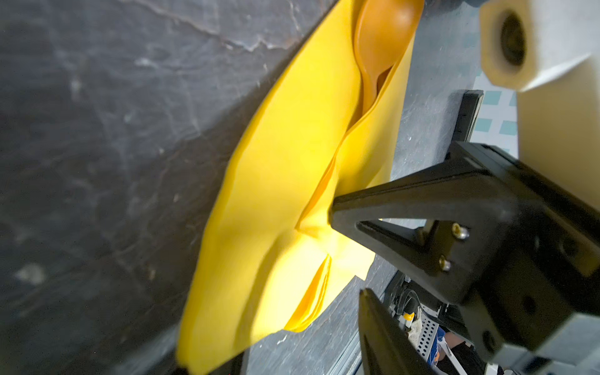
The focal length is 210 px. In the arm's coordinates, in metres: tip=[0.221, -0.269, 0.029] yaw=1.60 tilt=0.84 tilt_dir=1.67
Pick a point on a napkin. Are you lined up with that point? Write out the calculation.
Napkin: pixel (276, 194)
Going straight down, the gripper lands at: (277, 281)
Error right in the picture ≈ 0.004 m
Error up in the picture ≈ 0.043 m
Picture right, in the arm's axes = (cos(yaw), sin(yaw)) = (cos(1.60), sin(1.60)) = (-0.029, 1.000)
Picture up, in the arm's axes = (-sin(yaw), cos(yaw)) = (-1.000, -0.029)
Move = error right · picture right + error up · picture up = 0.004 · (-0.029, 1.000) + 0.043 · (-1.000, -0.029) = (-0.043, 0.003) m
New position = tip + move = (0.221, -0.269) + (-0.043, 0.003) = (0.178, -0.266) m
Length of the move = √((-0.043)² + 0.003²) = 0.043 m
Lined up (within 0.02 m)? 0.043 ≥ 0.02, so no
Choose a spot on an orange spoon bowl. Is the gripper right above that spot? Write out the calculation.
Orange spoon bowl: pixel (381, 35)
Going straight down, the gripper lands at: (277, 281)
Error right in the picture ≈ 0.070 m
Error up in the picture ≈ 0.104 m
Picture right, in the arm's axes = (cos(yaw), sin(yaw)) = (cos(1.60), sin(1.60)) = (-0.029, 1.000)
Picture up, in the arm's axes = (-sin(yaw), cos(yaw)) = (-1.000, -0.029)
Move = error right · picture right + error up · picture up = 0.070 · (-0.029, 1.000) + 0.104 · (-1.000, -0.029) = (-0.106, 0.067) m
New position = tip + move = (0.221, -0.269) + (-0.106, 0.067) = (0.115, -0.202) m
Length of the move = √((-0.106)² + 0.067²) = 0.125 m
Lined up (within 0.02 m)? 0.125 ≥ 0.02, so no
